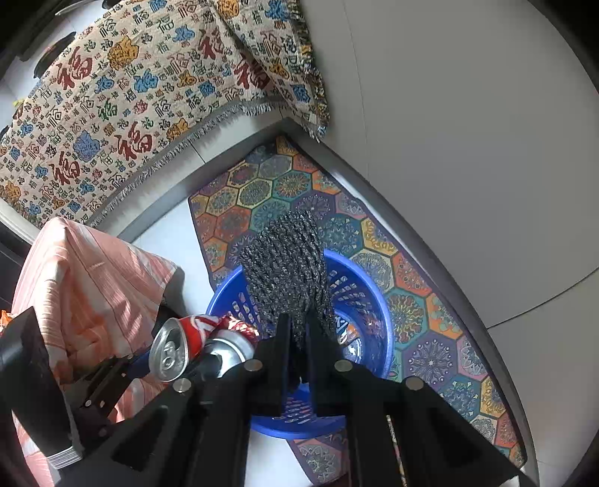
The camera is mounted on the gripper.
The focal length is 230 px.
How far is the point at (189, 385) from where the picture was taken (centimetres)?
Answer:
6.1 cm
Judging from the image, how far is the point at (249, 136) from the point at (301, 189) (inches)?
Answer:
12.0 in
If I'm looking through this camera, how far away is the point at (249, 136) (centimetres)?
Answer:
74.9 cm
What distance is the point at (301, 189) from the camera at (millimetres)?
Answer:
690 mm
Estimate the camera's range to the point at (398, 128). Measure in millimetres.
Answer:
291 mm
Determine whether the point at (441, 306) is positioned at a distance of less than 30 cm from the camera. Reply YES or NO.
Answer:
NO
